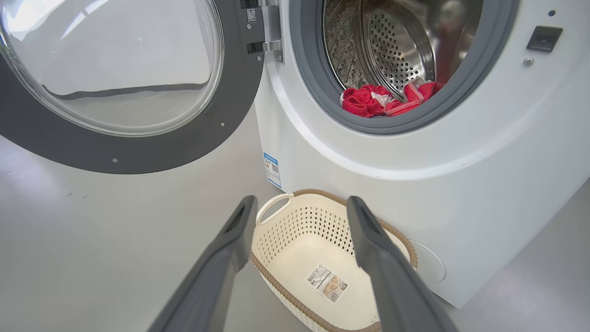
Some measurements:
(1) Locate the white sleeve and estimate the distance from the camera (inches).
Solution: Not in view
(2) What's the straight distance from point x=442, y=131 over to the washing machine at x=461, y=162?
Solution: About 1.9 inches
